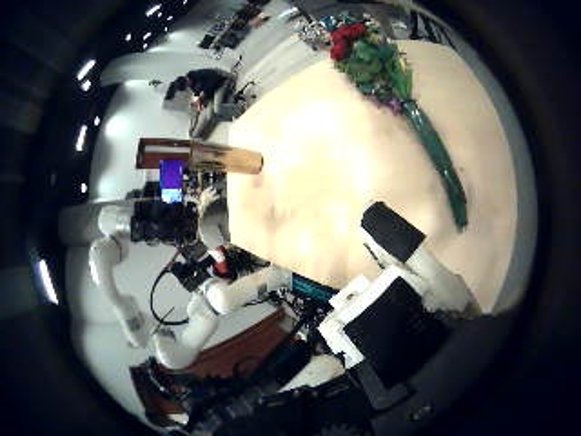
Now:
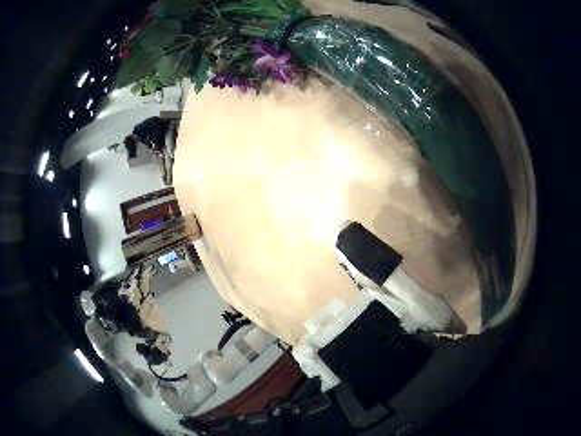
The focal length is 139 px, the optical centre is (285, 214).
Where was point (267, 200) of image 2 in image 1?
[362, 152]
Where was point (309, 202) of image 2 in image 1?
[384, 157]
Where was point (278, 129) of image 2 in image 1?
[380, 126]
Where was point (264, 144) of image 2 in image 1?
[370, 128]
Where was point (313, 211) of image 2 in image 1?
[385, 161]
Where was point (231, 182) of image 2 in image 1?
[336, 138]
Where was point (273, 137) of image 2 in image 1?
[376, 128]
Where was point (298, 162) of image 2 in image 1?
[385, 142]
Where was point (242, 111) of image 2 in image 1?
[361, 109]
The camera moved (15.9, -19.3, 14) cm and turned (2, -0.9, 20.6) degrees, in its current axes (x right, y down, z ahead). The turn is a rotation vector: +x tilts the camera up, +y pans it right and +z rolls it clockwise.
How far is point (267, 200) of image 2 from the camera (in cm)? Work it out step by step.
Match in image 1: (362, 152)
Lens distortion: too large to triangulate
Depth ≈ 17.7 cm
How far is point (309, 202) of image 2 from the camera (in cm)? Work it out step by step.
Match in image 1: (384, 157)
Lens distortion: too large to triangulate
Depth ≈ 13.9 cm
